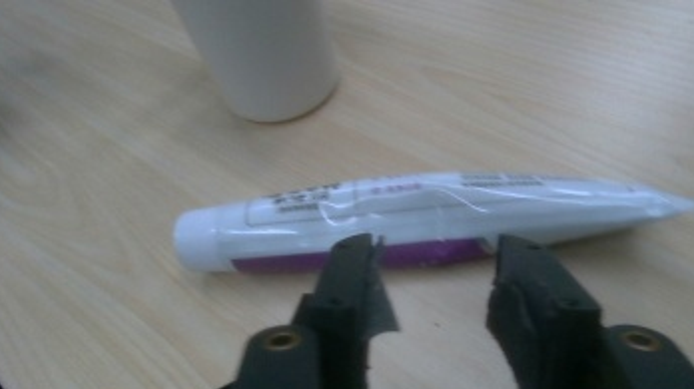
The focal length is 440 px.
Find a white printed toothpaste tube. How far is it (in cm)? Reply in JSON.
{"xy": [439, 214], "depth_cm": 17.1}
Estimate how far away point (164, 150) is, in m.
0.250
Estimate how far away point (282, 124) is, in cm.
25.0
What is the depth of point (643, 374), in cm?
6.2
